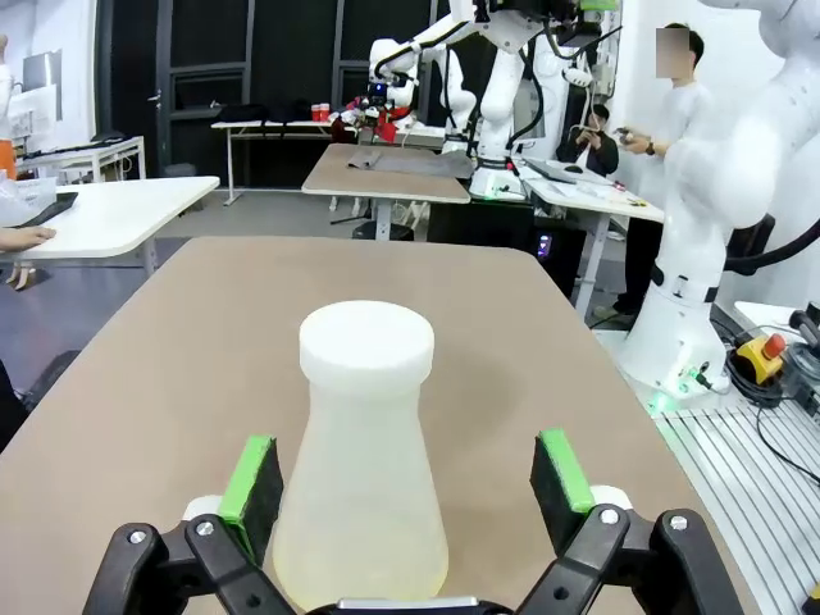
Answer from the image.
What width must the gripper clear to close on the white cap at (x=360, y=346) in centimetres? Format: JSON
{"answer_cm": 4.8}

